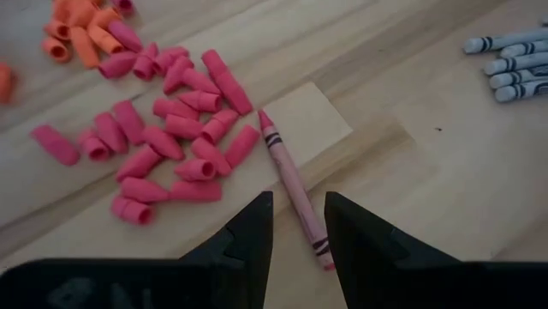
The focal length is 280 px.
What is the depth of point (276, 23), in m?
0.184
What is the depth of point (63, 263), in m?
0.034
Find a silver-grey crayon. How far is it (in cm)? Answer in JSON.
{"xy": [490, 43], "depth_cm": 17.6}
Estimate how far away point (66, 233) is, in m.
0.137
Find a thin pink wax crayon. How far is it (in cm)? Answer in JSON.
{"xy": [317, 234], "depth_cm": 13.8}
